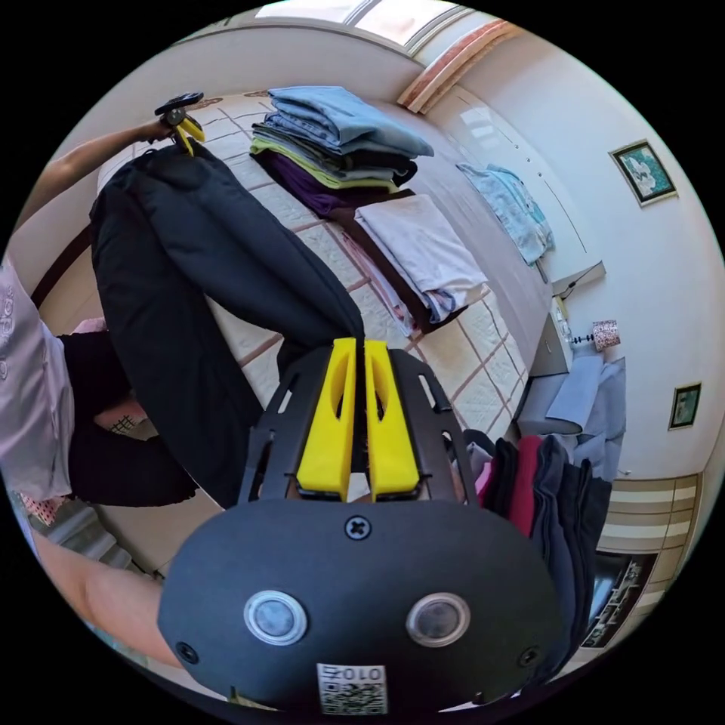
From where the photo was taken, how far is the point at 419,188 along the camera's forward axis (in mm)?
624

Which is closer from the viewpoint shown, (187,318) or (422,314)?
(187,318)

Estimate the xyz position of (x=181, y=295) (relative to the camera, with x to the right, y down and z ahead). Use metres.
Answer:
(-0.299, -0.127, 0.264)

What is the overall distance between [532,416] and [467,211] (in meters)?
1.417

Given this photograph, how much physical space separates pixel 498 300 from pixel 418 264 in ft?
1.777

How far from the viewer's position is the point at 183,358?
10.61 inches

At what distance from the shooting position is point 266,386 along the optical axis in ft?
1.072

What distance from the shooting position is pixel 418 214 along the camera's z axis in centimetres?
35.8

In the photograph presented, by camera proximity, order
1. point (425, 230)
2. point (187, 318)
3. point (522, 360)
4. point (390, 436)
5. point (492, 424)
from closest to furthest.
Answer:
point (390, 436), point (187, 318), point (425, 230), point (492, 424), point (522, 360)

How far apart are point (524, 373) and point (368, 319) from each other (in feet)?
2.226

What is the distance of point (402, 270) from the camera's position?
0.355 meters

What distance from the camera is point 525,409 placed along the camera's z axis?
4.399 feet

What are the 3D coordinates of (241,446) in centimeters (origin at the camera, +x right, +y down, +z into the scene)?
(-19.0, 11.9, 29.3)

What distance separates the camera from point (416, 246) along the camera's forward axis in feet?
1.118

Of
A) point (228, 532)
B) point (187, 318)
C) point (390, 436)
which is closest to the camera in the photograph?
point (228, 532)

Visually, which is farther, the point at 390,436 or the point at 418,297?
the point at 418,297

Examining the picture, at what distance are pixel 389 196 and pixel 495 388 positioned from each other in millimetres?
597

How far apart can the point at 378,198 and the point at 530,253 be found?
1.215 meters

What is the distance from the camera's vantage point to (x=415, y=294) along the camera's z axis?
1.208 feet

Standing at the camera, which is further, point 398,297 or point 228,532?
point 398,297

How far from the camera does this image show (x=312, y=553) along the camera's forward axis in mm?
40

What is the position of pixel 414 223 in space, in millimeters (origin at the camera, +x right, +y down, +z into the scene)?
(107, -291, 350)

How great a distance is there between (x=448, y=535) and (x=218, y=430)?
1.149 ft
